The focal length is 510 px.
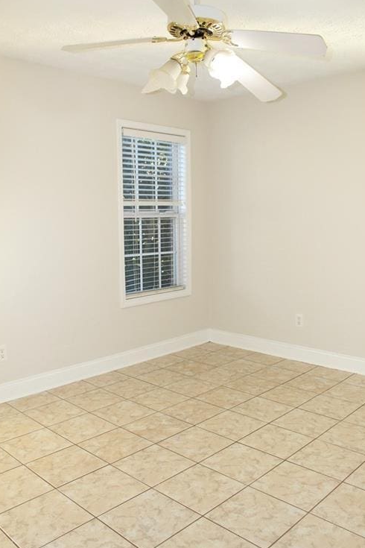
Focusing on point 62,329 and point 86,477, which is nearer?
point 86,477

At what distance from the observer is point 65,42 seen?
126 inches

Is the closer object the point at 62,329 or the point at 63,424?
the point at 63,424

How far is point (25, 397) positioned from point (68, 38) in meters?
2.49

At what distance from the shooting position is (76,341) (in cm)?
411

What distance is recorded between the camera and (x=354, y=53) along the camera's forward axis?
138 inches

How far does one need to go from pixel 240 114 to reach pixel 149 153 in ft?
3.18

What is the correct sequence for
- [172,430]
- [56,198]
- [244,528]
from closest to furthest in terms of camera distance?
1. [244,528]
2. [172,430]
3. [56,198]

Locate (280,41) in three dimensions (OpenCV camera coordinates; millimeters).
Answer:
(406, -964, 2115)

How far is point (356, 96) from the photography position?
13.2ft

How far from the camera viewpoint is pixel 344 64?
380 centimetres

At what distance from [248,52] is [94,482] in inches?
112

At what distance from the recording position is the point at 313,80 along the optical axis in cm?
424

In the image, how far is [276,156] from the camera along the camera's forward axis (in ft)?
15.0

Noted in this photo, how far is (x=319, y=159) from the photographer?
169 inches

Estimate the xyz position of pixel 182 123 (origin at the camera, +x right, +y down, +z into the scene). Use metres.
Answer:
(0.00, -1.43, 4.83)

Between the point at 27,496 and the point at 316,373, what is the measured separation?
8.47 ft

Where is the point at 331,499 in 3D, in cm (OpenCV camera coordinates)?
(71, 107, 239)

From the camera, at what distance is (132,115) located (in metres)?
4.37

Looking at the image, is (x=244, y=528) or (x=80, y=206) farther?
(x=80, y=206)

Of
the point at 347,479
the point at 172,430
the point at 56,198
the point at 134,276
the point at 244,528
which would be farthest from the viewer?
the point at 134,276

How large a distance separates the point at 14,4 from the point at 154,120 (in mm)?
2029

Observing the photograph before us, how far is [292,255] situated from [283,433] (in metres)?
1.88
